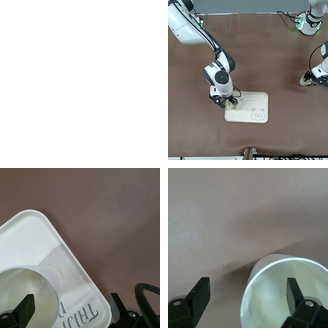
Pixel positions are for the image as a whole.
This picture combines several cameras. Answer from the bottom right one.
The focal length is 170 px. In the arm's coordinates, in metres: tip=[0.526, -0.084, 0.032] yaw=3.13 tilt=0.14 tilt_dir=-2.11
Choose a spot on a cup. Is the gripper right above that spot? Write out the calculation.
Cup: pixel (270, 299)
Spot straight below the gripper: (248, 290)
Gap right in the image ≈ 0.027 m
Gap up in the image ≈ -0.025 m
Image right, in the arm's axes = (cos(yaw), sin(yaw)) = (cos(3.13), sin(3.13)) = (-1.000, 0.012)
Image up, in the arm's axes = (-sin(yaw), cos(yaw)) = (-0.012, -1.000)
Move = gap right · image right + gap up · image up = 0.027 · (-1.000, 0.012) + (-0.025) · (-0.012, -1.000) = (-0.027, 0.025) m
Goal = tip + move = (0.526, -0.084) + (-0.027, 0.025) = (0.499, -0.059) m
Length of the move = √((-0.027)² + 0.025²) = 0.037 m
Lined up (within 0.02 m)? 0.037 ≥ 0.02, so no
